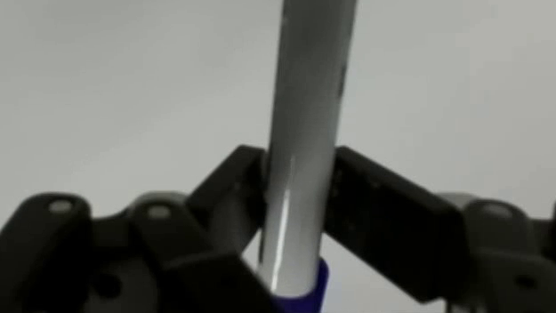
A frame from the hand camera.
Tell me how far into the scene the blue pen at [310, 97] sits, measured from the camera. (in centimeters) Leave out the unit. 14.5
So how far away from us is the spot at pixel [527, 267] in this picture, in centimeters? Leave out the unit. 10.6
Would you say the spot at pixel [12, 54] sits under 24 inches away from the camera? Yes.
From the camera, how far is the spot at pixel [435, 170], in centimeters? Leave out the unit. 47.8
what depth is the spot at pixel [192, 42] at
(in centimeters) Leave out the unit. 34.8
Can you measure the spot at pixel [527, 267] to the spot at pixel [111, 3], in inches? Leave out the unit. 10.4
